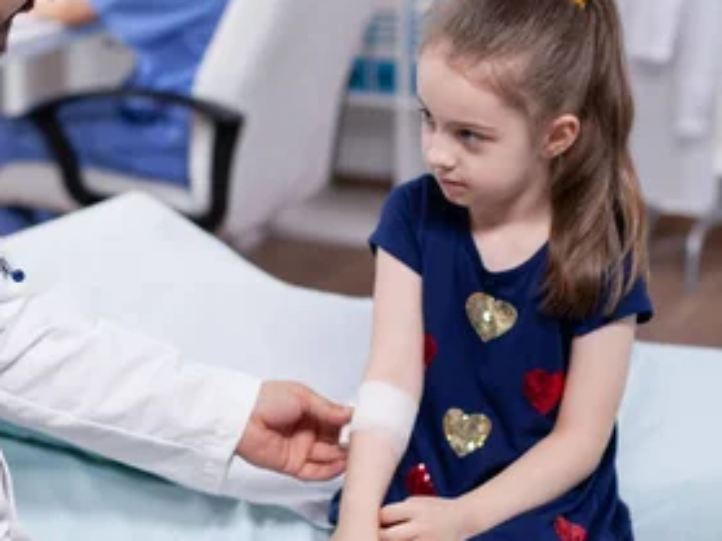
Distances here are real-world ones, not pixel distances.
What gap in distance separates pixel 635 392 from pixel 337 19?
1354 mm

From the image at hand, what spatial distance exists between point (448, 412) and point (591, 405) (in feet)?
0.48

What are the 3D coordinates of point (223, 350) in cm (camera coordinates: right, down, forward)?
(-16, 9, 220)

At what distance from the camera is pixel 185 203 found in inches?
131

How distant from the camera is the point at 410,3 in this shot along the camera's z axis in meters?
4.44

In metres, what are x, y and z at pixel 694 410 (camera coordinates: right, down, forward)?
(0.39, 0.17, 2.20)

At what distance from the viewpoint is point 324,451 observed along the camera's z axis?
74.7 inches

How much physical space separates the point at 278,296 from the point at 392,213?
570mm

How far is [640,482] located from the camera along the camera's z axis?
2.05 metres

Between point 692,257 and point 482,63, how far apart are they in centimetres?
247

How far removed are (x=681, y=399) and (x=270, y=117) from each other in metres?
1.31

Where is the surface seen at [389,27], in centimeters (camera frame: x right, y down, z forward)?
(7, -59, 450)

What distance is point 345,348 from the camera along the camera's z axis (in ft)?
7.36

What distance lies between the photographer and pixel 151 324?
2.21 m

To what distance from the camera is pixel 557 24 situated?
1743 millimetres

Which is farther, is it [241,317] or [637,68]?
[637,68]

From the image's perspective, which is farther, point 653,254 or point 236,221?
point 653,254

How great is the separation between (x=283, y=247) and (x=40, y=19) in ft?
3.43

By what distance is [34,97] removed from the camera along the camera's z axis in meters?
4.58

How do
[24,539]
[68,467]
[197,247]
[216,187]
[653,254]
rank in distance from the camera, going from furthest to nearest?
1. [653,254]
2. [216,187]
3. [197,247]
4. [68,467]
5. [24,539]

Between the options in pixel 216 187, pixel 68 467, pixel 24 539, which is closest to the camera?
pixel 24 539

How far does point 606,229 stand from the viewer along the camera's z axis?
1.75 meters

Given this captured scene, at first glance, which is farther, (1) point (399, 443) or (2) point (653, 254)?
(2) point (653, 254)
